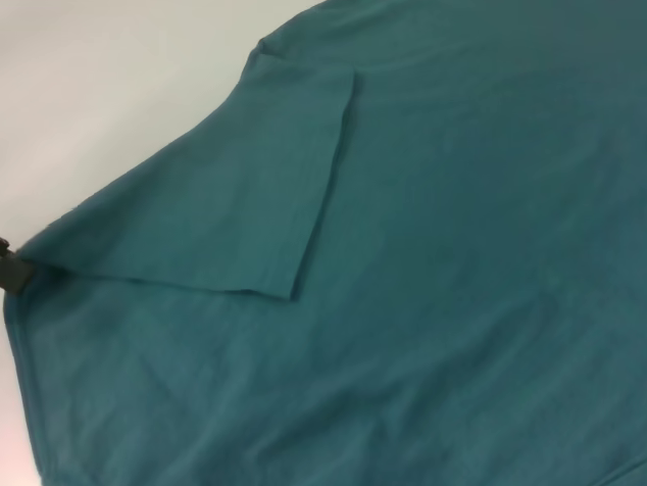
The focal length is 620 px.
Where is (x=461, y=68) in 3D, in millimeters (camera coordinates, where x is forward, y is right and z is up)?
(422, 94, 118)

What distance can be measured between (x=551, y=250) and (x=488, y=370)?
77 millimetres

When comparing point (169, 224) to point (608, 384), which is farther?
point (169, 224)

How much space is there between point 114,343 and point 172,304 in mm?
41

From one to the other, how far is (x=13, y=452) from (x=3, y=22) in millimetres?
436

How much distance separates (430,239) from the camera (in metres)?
0.36

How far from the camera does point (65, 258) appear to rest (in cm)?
42.0

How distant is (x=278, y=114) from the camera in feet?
1.48

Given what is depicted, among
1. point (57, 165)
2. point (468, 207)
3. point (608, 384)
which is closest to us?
point (608, 384)

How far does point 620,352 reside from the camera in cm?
29.3

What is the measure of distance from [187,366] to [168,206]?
0.12m

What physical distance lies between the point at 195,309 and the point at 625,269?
0.786 ft

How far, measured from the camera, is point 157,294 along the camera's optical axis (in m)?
0.39

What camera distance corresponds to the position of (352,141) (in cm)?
41.7

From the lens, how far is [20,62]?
561mm

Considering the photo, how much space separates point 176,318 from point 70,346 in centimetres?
6.8

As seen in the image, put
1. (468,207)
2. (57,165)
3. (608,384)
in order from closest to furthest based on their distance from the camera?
(608,384) → (468,207) → (57,165)

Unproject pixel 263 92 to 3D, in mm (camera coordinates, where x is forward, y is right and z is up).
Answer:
(466, -45, 113)

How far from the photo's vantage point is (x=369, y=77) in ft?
1.45

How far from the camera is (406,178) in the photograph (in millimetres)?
387

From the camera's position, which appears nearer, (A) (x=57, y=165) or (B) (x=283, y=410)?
(B) (x=283, y=410)

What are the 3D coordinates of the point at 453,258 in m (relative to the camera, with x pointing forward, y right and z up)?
(0.345, 0.073, -0.009)

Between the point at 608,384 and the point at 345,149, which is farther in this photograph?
the point at 345,149
